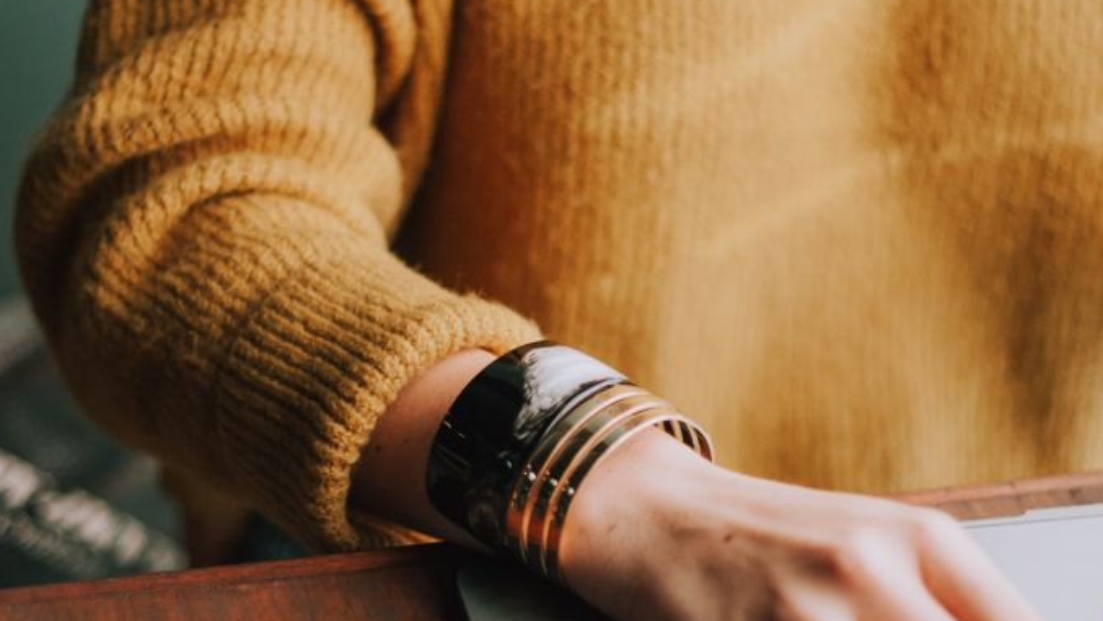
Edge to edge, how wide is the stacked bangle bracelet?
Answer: ~2.7 inches
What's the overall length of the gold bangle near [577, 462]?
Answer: ~2.5 inches
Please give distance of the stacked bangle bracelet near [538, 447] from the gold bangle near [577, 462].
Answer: ~0.5 inches
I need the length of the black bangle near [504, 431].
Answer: ~2.5 inches
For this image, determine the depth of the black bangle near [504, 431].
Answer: ~26.7 inches
